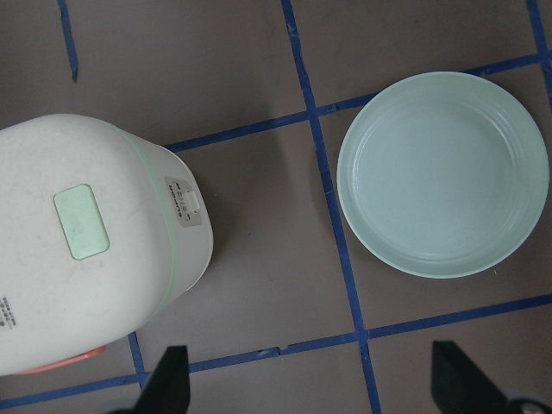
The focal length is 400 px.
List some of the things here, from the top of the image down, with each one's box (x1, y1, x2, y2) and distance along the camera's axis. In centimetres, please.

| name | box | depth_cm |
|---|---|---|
| light green plate | [337, 72, 549, 278] | 40.6 |
| white rice cooker | [0, 115, 213, 375] | 25.2 |

